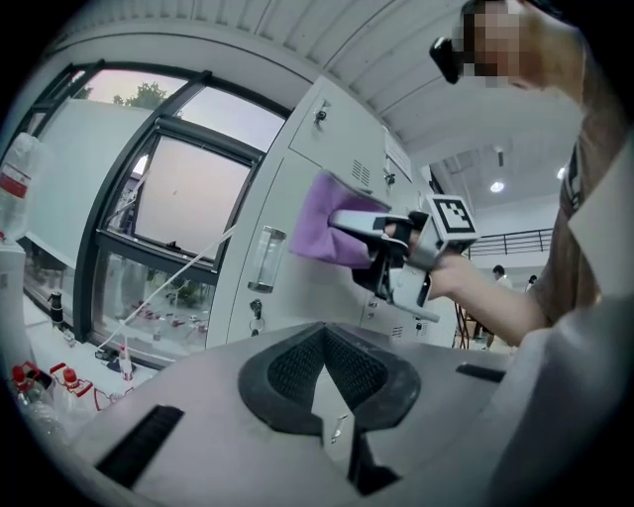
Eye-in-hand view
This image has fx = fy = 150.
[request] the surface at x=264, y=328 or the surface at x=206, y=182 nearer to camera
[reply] Of the surface at x=264, y=328 and the surface at x=206, y=182, the one in front from the camera's view is the surface at x=264, y=328.
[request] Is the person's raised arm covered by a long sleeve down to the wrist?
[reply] No, the forearm is bare.
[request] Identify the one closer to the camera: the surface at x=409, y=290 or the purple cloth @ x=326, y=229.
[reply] Of the surface at x=409, y=290 and the purple cloth @ x=326, y=229, the lower depth value goes to the surface at x=409, y=290.
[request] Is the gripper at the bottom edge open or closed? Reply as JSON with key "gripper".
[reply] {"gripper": "open"}
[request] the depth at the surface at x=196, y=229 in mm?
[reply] The camera sees the surface at x=196, y=229 at a depth of 829 millimeters.
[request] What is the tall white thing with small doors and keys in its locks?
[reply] A locker cabinet
